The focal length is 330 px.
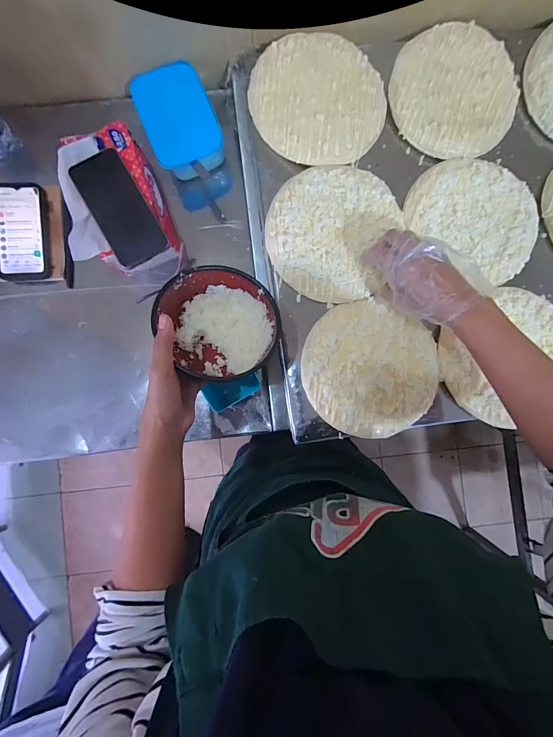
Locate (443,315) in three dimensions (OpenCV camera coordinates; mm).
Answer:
(192, -61, 382)

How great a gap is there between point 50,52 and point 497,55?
2.236 feet

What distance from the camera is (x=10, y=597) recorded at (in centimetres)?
122.3

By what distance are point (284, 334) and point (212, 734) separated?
411mm

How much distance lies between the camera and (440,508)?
128.3cm

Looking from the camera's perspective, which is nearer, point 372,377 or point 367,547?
point 367,547

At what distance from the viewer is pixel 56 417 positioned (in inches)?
21.35

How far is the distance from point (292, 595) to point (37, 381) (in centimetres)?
54.2

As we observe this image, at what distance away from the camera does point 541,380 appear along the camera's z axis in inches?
12.76

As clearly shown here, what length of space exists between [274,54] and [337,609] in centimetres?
66.7

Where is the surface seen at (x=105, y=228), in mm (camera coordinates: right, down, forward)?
(-249, -204, 483)

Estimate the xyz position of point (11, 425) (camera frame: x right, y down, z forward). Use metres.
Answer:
(-0.437, 0.094, 0.547)

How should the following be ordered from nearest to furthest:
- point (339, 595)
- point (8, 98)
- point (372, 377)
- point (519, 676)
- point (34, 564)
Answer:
point (519, 676) → point (339, 595) → point (372, 377) → point (8, 98) → point (34, 564)

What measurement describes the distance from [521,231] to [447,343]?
0.206m

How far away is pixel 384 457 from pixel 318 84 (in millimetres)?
1151

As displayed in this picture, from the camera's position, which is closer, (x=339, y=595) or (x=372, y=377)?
(x=339, y=595)

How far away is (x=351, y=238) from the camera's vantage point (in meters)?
0.479

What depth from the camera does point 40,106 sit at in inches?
21.99

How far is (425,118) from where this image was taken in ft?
1.652

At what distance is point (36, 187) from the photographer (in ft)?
1.800

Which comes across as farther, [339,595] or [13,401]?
[13,401]

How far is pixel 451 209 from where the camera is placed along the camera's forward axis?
19.73 inches

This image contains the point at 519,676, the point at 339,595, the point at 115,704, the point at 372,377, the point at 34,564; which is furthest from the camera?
the point at 34,564
